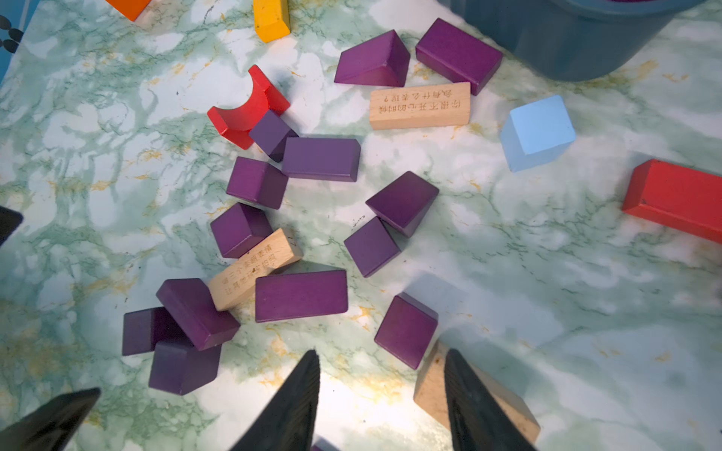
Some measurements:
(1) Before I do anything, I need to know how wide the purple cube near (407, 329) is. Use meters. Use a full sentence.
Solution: The breadth of the purple cube near (407, 329) is about 0.029m.
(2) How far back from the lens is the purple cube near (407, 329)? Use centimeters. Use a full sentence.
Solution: The purple cube near (407, 329) lies at roughly 15.0cm from the camera.
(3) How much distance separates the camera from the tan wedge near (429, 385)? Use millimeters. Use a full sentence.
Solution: The camera sees the tan wedge near (429, 385) at a depth of 142mm.
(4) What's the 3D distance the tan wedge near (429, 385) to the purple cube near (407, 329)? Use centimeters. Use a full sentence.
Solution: Measured point to point, the tan wedge near (429, 385) and the purple cube near (407, 329) are 3.0cm apart.
